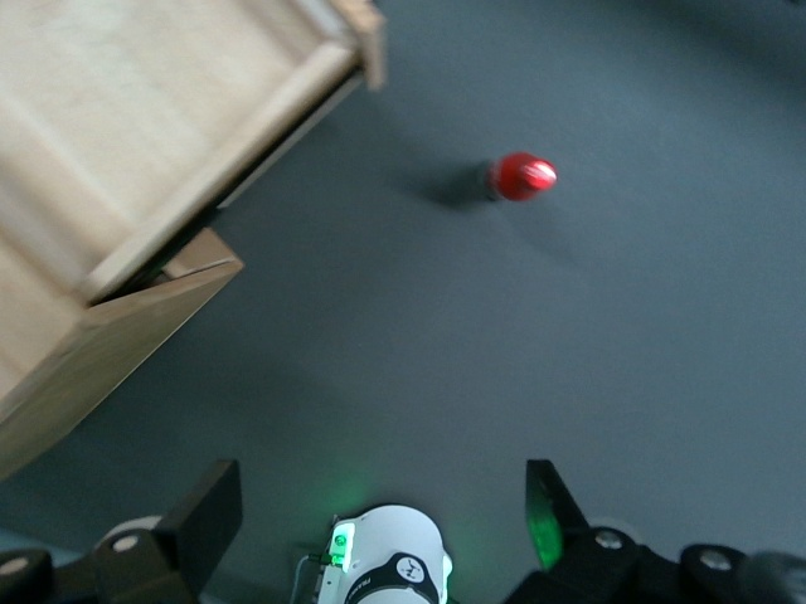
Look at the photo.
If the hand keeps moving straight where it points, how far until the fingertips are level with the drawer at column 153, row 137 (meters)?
0.22 meters
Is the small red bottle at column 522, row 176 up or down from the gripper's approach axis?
up
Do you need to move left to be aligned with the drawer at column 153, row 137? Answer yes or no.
yes
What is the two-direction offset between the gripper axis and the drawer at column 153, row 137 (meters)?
left by 0.18 meters; up by 0.15 meters
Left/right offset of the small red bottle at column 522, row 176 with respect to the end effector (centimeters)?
right by 11 centimeters
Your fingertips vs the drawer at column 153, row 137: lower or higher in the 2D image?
lower
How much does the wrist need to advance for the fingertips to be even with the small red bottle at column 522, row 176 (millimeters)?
314 millimeters
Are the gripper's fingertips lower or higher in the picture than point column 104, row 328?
lower
